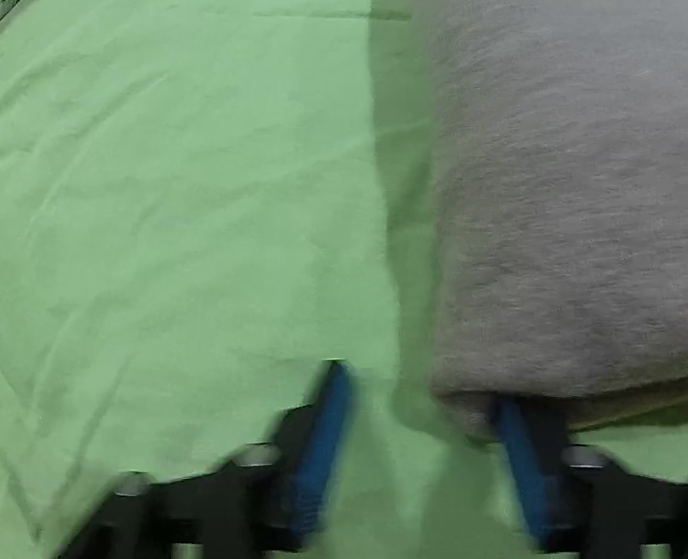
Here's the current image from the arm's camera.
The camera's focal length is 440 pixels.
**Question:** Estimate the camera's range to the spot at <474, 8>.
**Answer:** ~0.12 m

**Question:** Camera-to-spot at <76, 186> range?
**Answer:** ~0.16 m

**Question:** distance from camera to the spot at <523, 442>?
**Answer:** ~0.08 m

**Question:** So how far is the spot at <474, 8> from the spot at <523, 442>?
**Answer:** ~0.13 m

